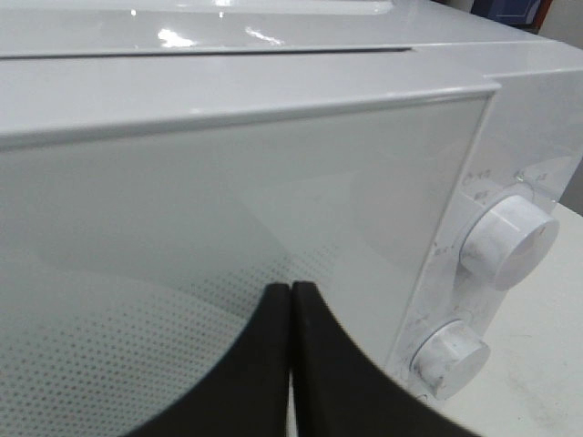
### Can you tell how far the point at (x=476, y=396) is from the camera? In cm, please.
From the lens, the point at (x=476, y=396) is about 31.4 cm away.

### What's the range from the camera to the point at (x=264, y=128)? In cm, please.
Measured from the camera, the point at (x=264, y=128) is 9.6 cm away.

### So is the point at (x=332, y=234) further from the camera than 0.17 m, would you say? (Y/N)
N

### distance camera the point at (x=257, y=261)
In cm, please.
The point at (x=257, y=261) is at a depth of 11.5 cm.

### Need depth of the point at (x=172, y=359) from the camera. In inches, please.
The point at (x=172, y=359) is at a depth of 4.5 in.

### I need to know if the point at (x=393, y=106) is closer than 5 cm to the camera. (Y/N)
N

